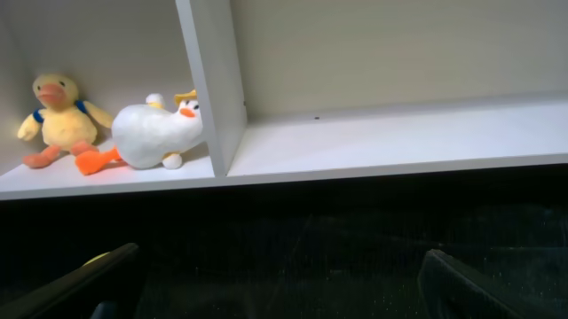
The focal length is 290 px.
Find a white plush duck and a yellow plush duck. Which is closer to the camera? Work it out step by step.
White plush duck: pixel (156, 133), depth ≈ 32.3 cm
Yellow plush duck: pixel (69, 129), depth ≈ 39.7 cm
Compare the depths: 32.3 < 39.7
Closer: white plush duck
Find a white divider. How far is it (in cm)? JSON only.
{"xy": [206, 19], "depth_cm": 28.9}
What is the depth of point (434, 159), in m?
0.307
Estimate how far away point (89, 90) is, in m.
0.444
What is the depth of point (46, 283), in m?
0.330
